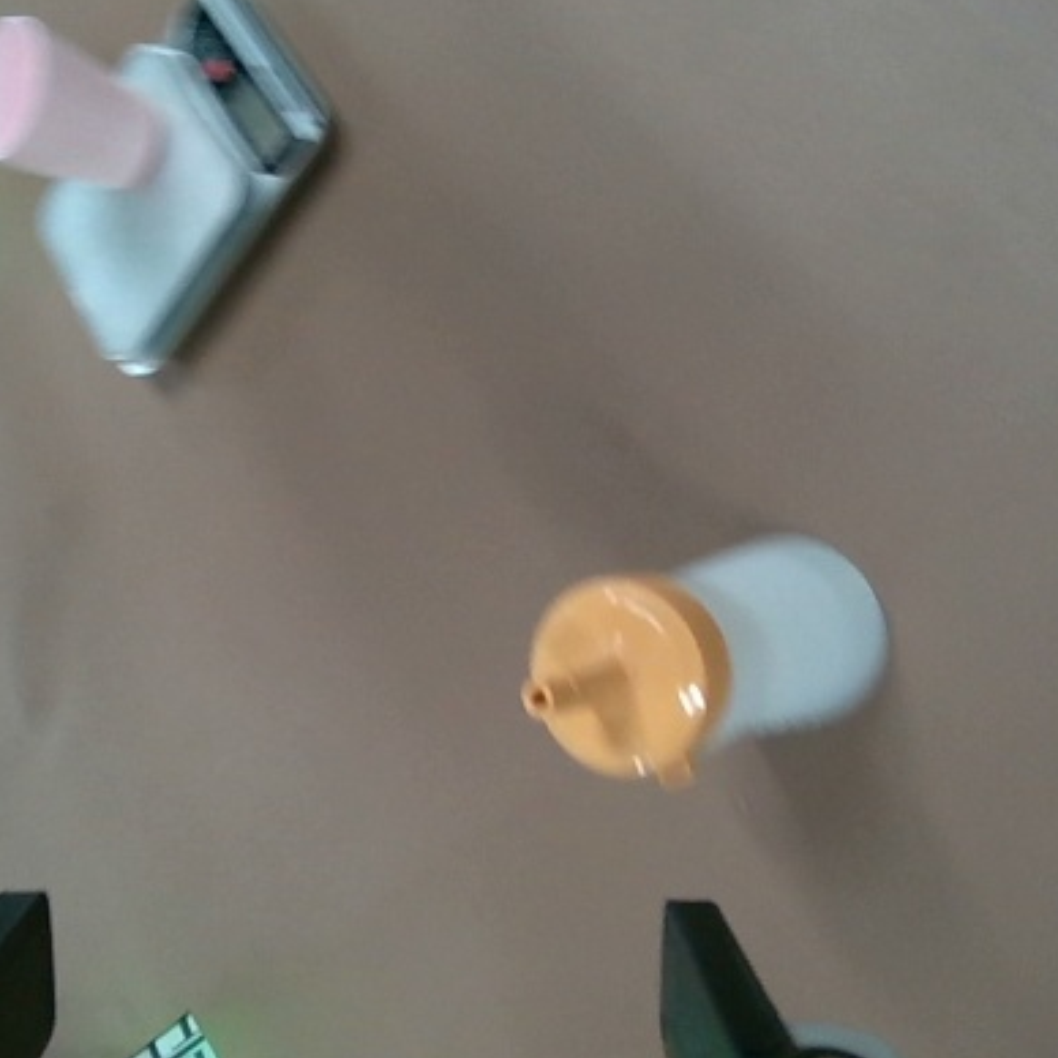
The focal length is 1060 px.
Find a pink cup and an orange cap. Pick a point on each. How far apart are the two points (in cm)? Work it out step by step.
Pink cup: pixel (42, 110), depth ≈ 53.8 cm
Orange cap: pixel (631, 658), depth ≈ 28.3 cm
Offset across the image ≈ 35.8 cm
Depth offset = 53.8 - 28.3 = 25.5 cm
Distance = √(offset across the image² + depth offset²) = √(35.8² + 25.5²) = 44.0 cm
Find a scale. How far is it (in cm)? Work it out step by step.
Pixel: (145, 254)
Edge pixels: (76, 305), (277, 32)
Span in the image = √((277 - 76)² + (305 - 32)²) = 339 px
Physical span ≈ 20.3 cm
Distance from the camera = focal length · physical span / span in the image = 1060 · 20.3 / 339 = 63.5 cm
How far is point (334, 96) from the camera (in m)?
0.573
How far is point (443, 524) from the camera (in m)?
0.523
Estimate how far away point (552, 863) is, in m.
0.483
